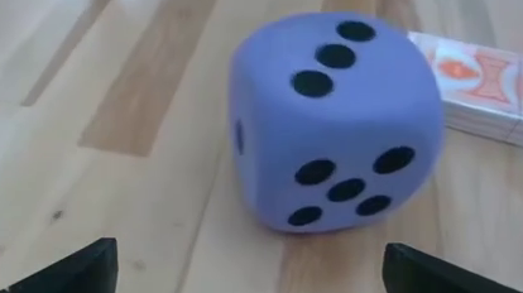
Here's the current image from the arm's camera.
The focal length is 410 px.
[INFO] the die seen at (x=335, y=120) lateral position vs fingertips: 35 millimetres to the right
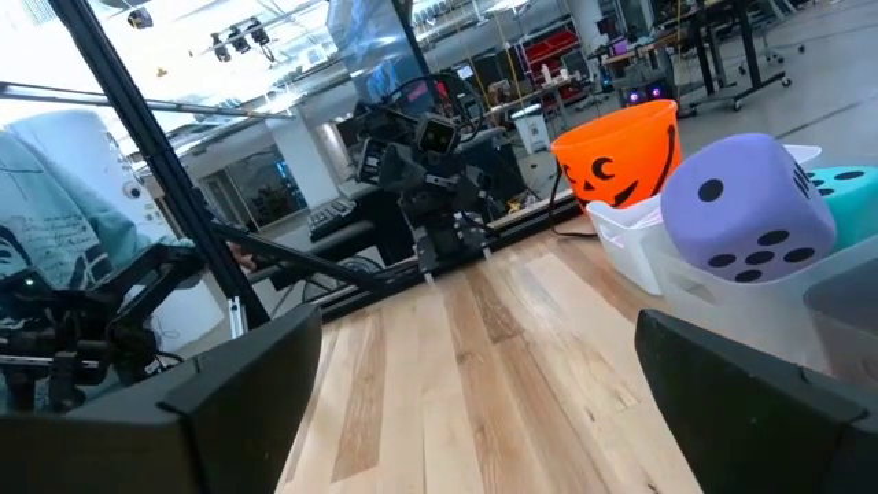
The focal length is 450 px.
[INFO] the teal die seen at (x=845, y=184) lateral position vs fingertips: 290 millimetres to the right
